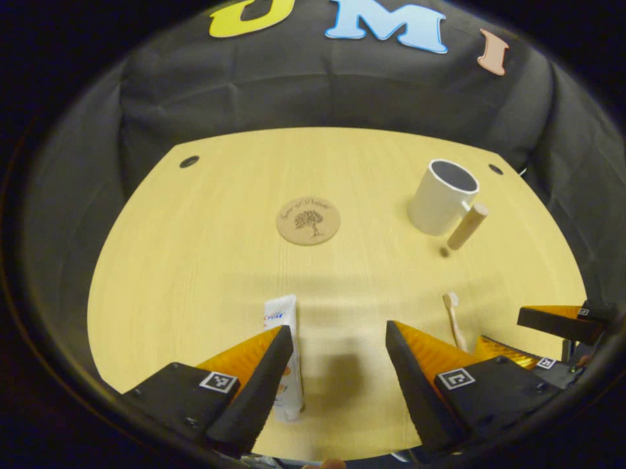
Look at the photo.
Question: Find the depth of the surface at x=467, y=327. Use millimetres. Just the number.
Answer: 197

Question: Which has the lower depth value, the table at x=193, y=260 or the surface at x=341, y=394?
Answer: surface at x=341, y=394

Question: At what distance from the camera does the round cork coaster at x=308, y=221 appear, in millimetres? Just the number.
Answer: 321

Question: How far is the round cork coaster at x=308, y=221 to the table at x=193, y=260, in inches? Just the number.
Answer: 7.6

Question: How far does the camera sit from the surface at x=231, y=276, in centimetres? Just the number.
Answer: 26.2

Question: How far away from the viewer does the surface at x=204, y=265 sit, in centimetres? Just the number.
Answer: 27.3

